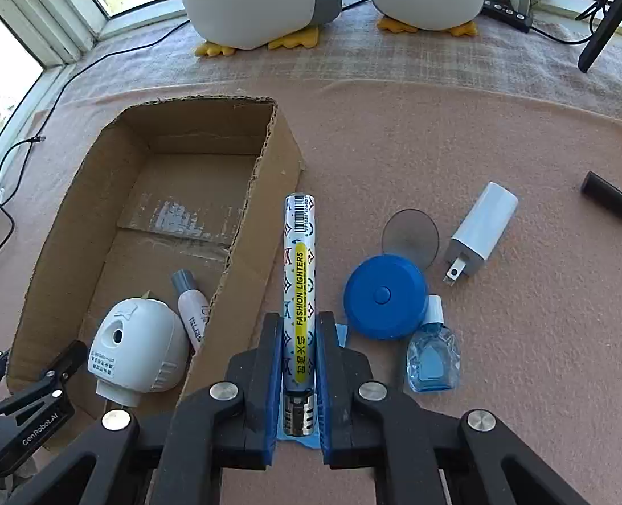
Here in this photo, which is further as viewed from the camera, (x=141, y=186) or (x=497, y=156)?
(x=141, y=186)

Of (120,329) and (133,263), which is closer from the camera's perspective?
(120,329)

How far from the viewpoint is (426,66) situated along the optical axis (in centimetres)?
27.5

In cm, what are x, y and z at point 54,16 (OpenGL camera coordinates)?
(-45.4, 41.3, -39.0)

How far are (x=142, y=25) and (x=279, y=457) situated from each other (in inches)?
24.36

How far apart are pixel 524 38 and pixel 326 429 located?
391 millimetres

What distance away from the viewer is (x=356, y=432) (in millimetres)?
68

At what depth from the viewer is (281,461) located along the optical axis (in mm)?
187

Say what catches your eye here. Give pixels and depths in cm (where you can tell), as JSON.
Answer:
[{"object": "patterned lighter", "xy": [301, 286], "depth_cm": 11.1}, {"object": "eye-drop bottle", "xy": [432, 353], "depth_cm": 18.0}, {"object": "cardboard box", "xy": [265, 177], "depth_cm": 19.3}, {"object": "small tube bottle", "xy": [189, 303], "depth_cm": 21.3}, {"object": "white charger", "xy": [482, 228], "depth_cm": 17.8}, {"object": "black cylinder", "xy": [610, 198]}]

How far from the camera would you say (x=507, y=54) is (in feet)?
0.861

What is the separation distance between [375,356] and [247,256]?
94 mm

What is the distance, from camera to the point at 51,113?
0.422 m

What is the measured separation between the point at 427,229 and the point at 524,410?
5.09 inches

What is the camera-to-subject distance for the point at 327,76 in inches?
11.63

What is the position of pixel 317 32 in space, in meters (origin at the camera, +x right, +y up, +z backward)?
(0.009, 0.234, -0.321)

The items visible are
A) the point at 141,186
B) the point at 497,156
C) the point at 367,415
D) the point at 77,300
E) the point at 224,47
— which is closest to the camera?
the point at 367,415

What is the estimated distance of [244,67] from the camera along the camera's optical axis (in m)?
0.329

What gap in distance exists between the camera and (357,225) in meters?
0.233
